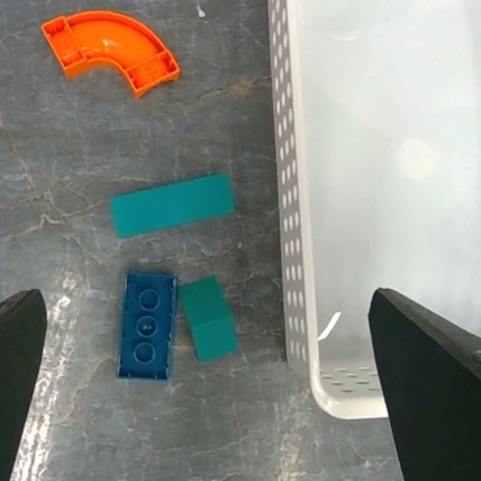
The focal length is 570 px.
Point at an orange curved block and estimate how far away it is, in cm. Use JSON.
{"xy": [96, 38], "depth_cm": 35.5}
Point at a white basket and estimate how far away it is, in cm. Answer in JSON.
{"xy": [464, 136], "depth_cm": 39.0}
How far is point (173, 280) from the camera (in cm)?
35.1
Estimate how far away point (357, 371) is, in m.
0.341
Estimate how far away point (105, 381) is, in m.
0.348
